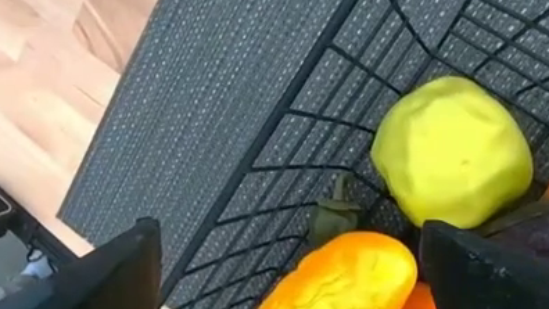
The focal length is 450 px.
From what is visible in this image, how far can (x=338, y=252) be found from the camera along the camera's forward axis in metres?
0.217

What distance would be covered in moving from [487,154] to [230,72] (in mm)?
169

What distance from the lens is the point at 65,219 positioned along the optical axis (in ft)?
1.170

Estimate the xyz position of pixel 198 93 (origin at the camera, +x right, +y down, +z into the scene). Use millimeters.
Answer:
(-53, -42, 312)

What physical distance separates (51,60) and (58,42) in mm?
16

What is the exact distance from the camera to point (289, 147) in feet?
0.976

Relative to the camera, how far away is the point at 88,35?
333mm

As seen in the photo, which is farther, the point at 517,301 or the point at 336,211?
the point at 336,211

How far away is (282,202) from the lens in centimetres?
30.0

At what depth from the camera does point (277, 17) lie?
29.1cm

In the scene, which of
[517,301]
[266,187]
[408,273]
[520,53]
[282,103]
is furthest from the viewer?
[266,187]

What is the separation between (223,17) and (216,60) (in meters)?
0.029

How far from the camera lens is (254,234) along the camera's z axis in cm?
31.1

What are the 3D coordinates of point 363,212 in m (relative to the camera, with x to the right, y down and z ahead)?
(0.055, 0.036, 0.282)

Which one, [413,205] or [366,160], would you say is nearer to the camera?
[413,205]

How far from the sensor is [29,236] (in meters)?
0.366

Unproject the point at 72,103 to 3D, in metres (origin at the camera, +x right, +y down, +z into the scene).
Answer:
(-0.157, -0.040, 0.343)

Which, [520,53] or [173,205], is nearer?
[520,53]

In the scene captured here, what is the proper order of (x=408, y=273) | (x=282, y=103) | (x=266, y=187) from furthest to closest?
(x=266, y=187) > (x=408, y=273) > (x=282, y=103)

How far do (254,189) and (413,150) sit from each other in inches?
4.96

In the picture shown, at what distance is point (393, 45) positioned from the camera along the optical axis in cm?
27.2

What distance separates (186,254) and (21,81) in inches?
10.19

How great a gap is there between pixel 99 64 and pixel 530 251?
0.298m
